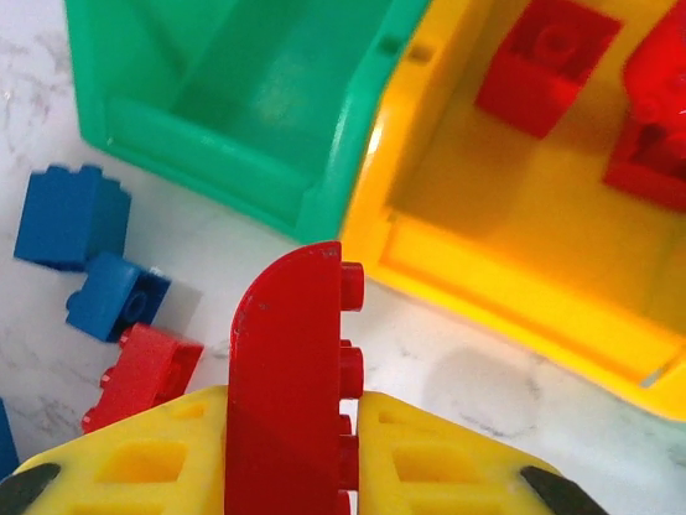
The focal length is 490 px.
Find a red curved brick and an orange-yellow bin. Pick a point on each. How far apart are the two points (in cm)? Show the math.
Red curved brick: at (292, 374), depth ~ 8.2 cm
Orange-yellow bin: at (488, 176), depth ~ 20.4 cm
Offset in the image plane ~ 9.5 cm
Depth offset = 20.4 - 8.2 = 12.2 cm
Straight-line distance = sqrt(offset in the image plane**2 + depth offset**2) = sqrt(9.5**2 + 12.2**2) = 15.5 cm
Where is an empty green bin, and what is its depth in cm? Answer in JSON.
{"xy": [253, 52], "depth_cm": 24.0}
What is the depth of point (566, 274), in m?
0.188
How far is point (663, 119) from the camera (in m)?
0.167
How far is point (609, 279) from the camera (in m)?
0.185
